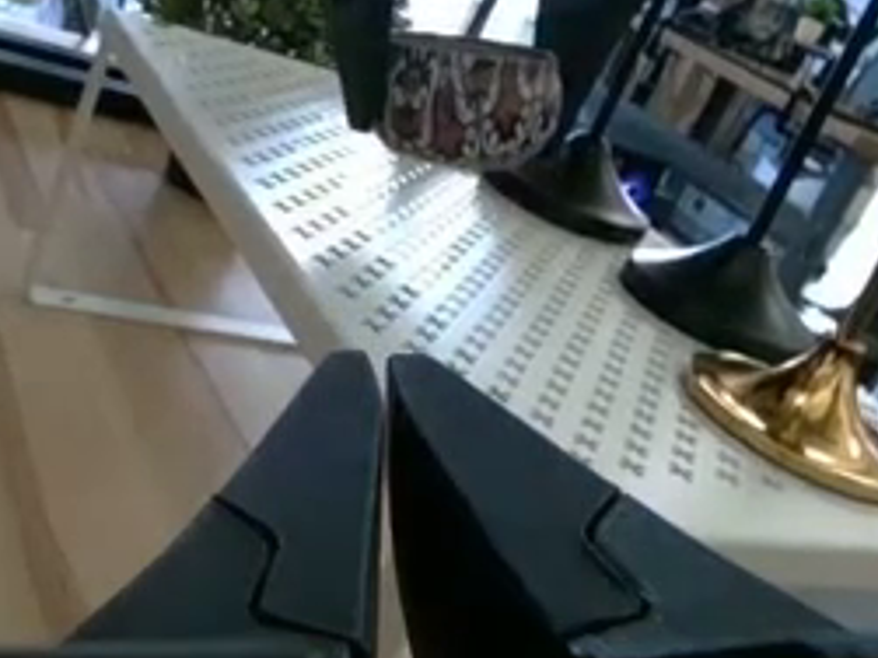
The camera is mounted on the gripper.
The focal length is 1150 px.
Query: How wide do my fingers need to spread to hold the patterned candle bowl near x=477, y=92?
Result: Maybe 2.0 inches.
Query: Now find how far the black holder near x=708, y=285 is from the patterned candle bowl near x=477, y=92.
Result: Roughly 4.3 inches in a straight line.
